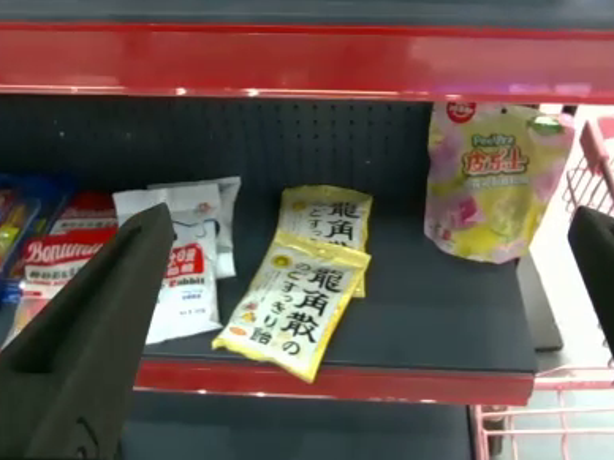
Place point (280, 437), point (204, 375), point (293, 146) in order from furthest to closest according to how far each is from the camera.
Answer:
point (280, 437) → point (293, 146) → point (204, 375)

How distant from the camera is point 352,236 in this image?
71.6 centimetres

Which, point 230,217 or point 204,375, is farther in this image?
point 230,217

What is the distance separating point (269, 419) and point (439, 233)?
50.8 centimetres

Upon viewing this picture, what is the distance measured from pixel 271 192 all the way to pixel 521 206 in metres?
0.362

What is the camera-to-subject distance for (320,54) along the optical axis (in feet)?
0.987

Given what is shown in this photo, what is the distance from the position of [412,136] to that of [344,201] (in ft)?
0.440

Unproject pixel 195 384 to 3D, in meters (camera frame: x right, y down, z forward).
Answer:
(-0.132, 0.187, 0.627)

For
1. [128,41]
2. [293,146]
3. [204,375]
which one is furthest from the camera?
[293,146]

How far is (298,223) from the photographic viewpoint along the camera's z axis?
737 millimetres

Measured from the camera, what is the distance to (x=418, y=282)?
68.7cm

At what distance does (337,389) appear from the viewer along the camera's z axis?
616 millimetres

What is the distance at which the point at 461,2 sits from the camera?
302 mm

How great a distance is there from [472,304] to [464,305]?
1.1 centimetres

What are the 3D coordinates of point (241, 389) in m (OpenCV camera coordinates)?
(-0.077, 0.191, 0.621)

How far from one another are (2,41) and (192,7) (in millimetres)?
116

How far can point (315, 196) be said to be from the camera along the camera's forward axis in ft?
2.539

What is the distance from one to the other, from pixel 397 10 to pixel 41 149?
67.3 centimetres

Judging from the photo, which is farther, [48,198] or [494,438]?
[494,438]

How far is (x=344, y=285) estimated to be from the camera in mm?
658

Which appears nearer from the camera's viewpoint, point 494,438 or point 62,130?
point 62,130

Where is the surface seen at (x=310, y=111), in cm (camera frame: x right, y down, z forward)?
(0.7, -15.8, 70.7)

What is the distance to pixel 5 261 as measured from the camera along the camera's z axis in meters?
0.713
